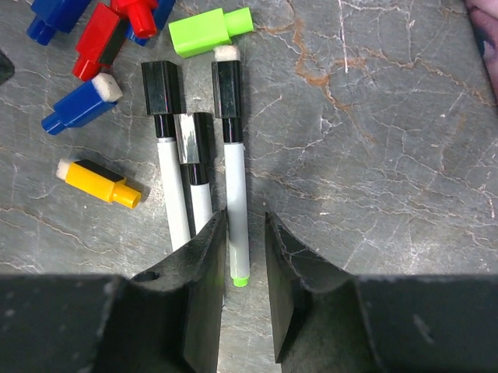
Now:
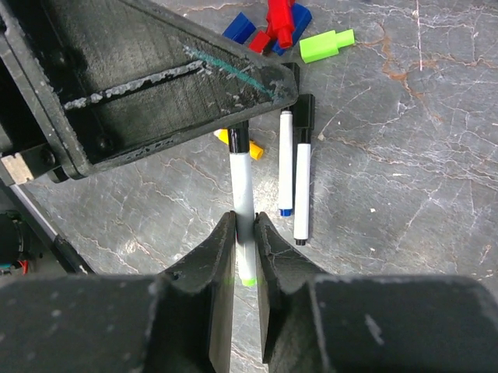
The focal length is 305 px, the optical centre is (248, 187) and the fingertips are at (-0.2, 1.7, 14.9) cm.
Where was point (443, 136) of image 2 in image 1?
[377, 162]
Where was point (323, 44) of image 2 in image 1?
[206, 30]
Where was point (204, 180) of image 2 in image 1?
[60, 237]
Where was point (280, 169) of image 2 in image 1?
[169, 216]
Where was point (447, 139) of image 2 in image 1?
[381, 166]
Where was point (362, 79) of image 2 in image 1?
[270, 84]
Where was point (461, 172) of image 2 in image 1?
[398, 205]
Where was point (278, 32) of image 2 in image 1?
[130, 10]
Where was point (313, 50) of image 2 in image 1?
[192, 39]
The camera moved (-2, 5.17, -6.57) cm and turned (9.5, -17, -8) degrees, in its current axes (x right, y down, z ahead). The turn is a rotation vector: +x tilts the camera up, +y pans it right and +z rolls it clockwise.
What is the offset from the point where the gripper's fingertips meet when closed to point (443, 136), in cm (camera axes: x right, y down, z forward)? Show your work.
Same point in image 1: (377, 162)
Lens distortion: small
Corrected for the turn = (377, 162) rotated by (-9.5, 17, 8) degrees = (503, 242)
Shift in y = 242 − 136 = 106 px
Pixels from centre = 242 − 187 = 55 px
Depth = (focal length × move down − pixels from centre × move ahead) ÷ shift = (305 × 5.17 − 55 × (-6.57)) ÷ 106 = (1576.85 − (-361.35)) ÷ 106 = 1938.2 ÷ 106 = 18.3 cm
Right of the camera ≈ 11.9 cm
Down from the camera ≈ -3.1 cm
From the fingertips = (right, down, depth) − fingertips = (11.9, -3.1, 18.3) − (-0.2, 1.7, 14.9) = (12.1, -4.8, 3.4) cm
Between the fingers? no
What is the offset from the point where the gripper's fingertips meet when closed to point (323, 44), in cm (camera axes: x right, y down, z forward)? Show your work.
Same point in image 1: (206, 30)
Lens distortion: small
Corrected for the turn = (206, 30) rotated by (-9.5, 17, 8) degrees = (315, 90)
Shift in y = 90 − 44 = 46 px
Pixels from centre = 90 − 187 = -97 px
Depth = (focal length × move down − pixels from centre × move ahead) ÷ shift = (305 × 5.17 − (-97) × (-6.57)) ÷ 46 = (1576.85 − 637.29) ÷ 46 = 939.56 ÷ 46 = 20.4 cm
Right of the camera = (x − centre x) × depth ÷ focal length = (323 − 248) × 20.4 ÷ 305 = 5.0 cm
Down from the camera = (y − centre y) × depth ÷ focal length = (44 − 187) × 20.4 ÷ 305 = -9.6 cm
From the fingertips = (right, down, depth) − fingertips = (5.0, -9.6, 20.4) − (-0.2, 1.7, 14.9) = (5.2, -11.3, 5.5) cm
Between the fingers? no
